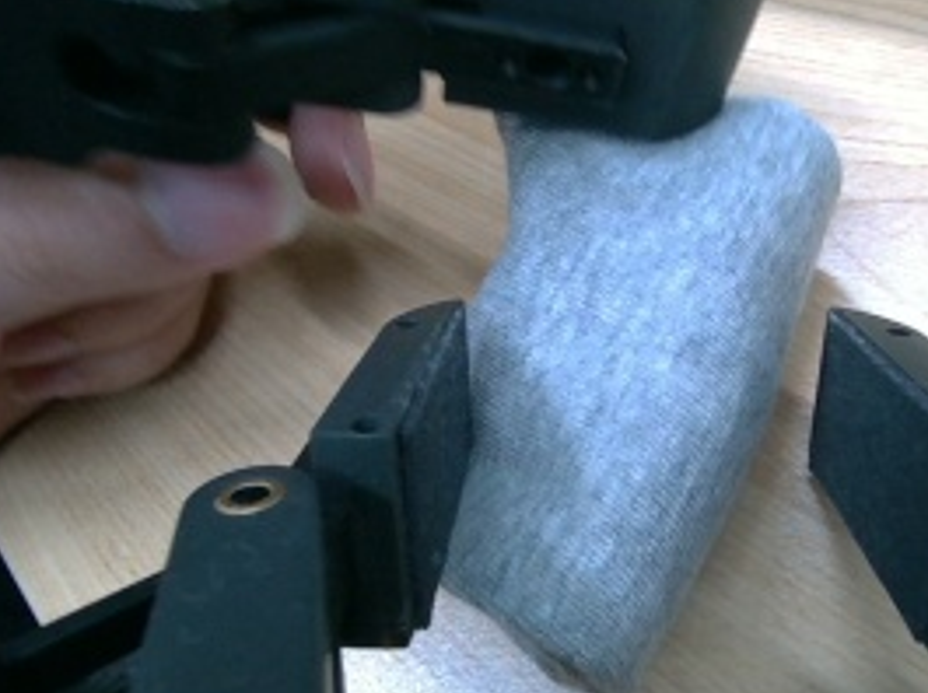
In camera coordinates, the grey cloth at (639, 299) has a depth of 9.0 cm.
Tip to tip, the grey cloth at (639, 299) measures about 7.0 cm.
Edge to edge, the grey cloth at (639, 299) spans 3.7 cm.
